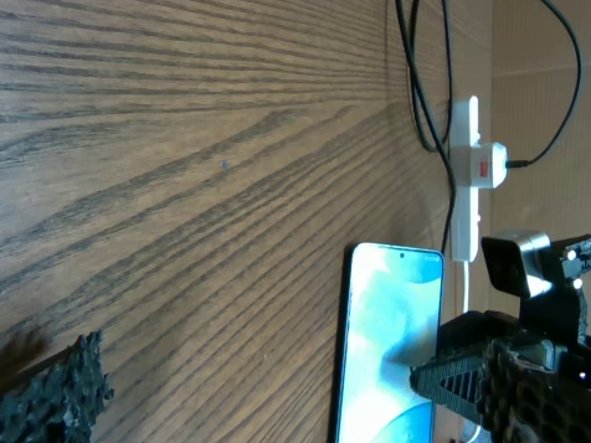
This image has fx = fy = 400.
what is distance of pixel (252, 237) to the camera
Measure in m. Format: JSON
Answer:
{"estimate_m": 0.171}
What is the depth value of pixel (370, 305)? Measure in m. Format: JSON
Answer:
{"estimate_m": 0.254}
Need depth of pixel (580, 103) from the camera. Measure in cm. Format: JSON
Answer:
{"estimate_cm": 72.5}
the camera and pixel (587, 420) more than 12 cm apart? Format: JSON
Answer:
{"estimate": false}
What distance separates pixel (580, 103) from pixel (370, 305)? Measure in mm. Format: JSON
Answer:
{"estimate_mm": 717}
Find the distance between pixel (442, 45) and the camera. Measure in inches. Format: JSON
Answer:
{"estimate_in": 17.4}
